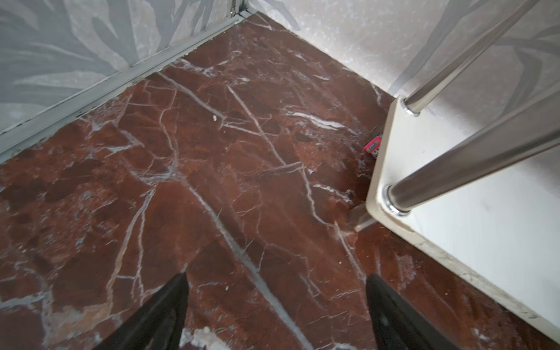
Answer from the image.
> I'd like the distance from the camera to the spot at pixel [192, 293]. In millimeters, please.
approx. 161 millimeters
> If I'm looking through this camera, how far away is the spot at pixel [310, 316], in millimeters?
approx. 179 millimeters
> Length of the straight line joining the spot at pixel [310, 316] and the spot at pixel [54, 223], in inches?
approx. 8.8 inches
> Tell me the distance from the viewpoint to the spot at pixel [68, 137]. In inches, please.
approx. 7.4 inches
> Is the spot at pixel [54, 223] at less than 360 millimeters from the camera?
yes
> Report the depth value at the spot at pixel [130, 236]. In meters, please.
approx. 0.167 meters
